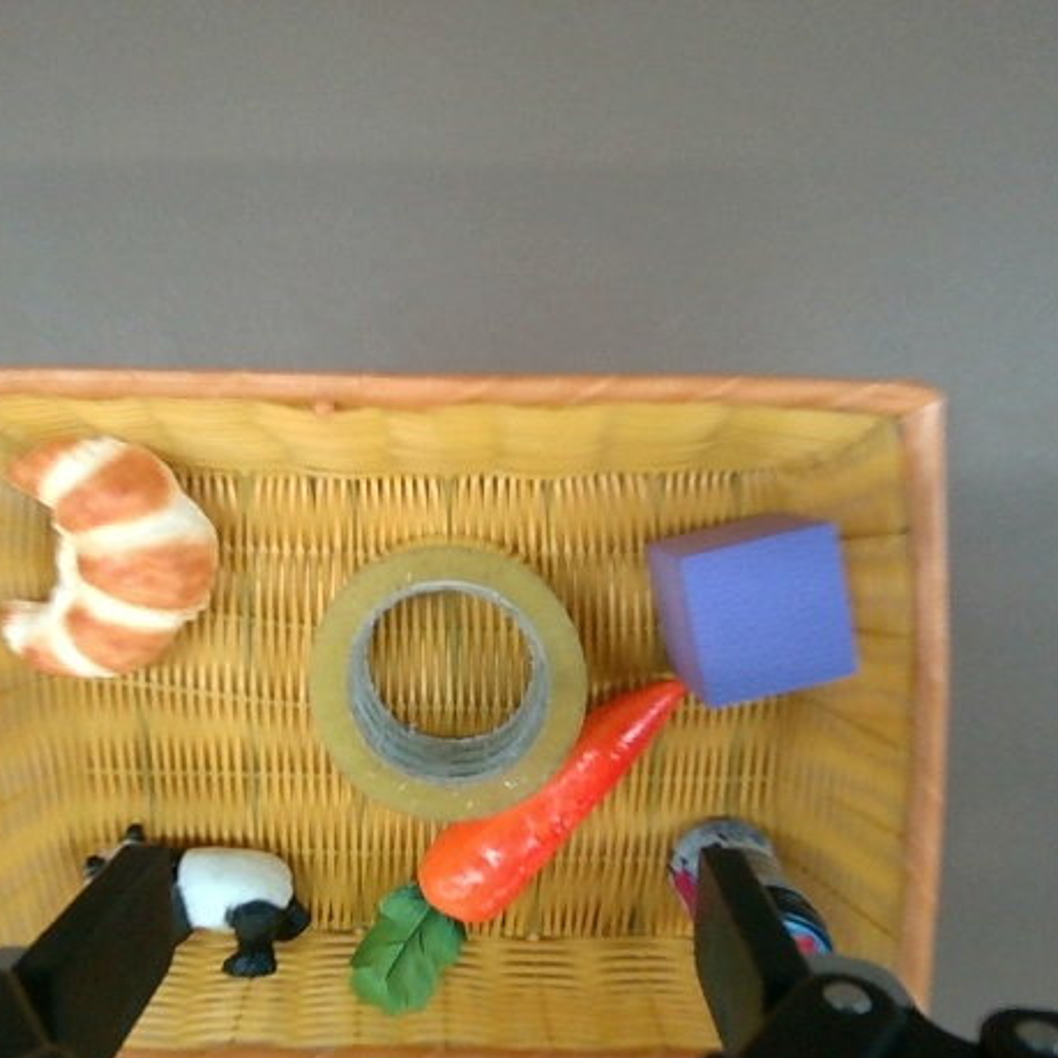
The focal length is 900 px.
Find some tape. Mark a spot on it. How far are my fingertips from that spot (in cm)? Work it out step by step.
Where the fingertips would meet: pixel (432, 900), depth ≈ 16.4 cm
Tape: pixel (422, 773), depth ≈ 36.3 cm
Ahead = object depth − fingertip depth = 36.3 − 16.4 = 19.9 cm
Right of the fingertips ≈ -1.6 cm
Down from the fingertips ≈ 2.3 cm
Total distance = √(ahead² + right² + down²) = √(19.9² + (-1.6)² + 2.3²) = 20.1 cm
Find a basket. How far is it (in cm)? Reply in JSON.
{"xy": [321, 471], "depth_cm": 38.5}
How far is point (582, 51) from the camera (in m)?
0.374
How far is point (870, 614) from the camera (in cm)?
36.1
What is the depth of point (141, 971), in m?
0.139
